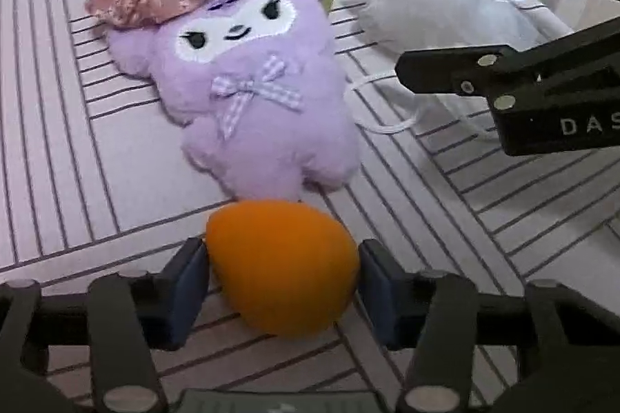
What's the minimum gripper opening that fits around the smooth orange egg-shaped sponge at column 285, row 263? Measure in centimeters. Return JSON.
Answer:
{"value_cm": 4.0}
